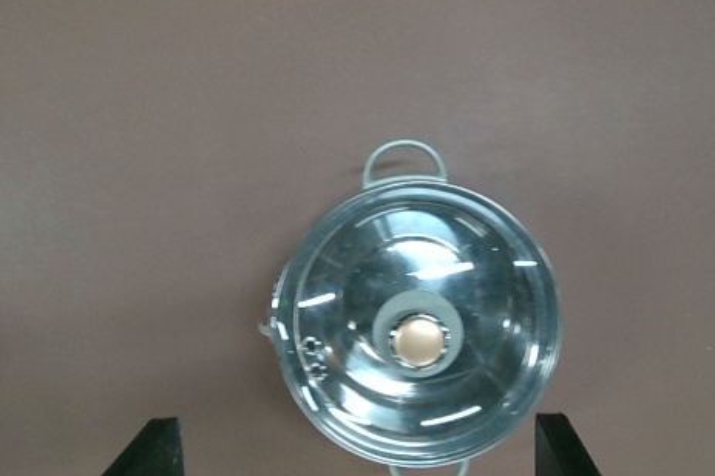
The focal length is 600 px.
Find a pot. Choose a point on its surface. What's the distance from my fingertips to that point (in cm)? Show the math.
Where the fingertips would meet: at (359, 425), depth ≈ 16.4 cm
Pot: at (414, 328), depth ≈ 45.2 cm
Forward = object depth - fingertip depth = 45.2 - 16.4 = 28.8 cm
Right of the fingertips ≈ 2.2 cm
Down from the fingertips ≈ 3.1 cm
Total distance = sqrt(forward^2 + right^2 + down^2) = sqrt(28.8^2 + 2.2^2 + 3.1^2) = 29.0 cm
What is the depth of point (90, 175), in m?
0.627
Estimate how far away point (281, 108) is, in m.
0.627
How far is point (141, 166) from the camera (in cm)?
62.7
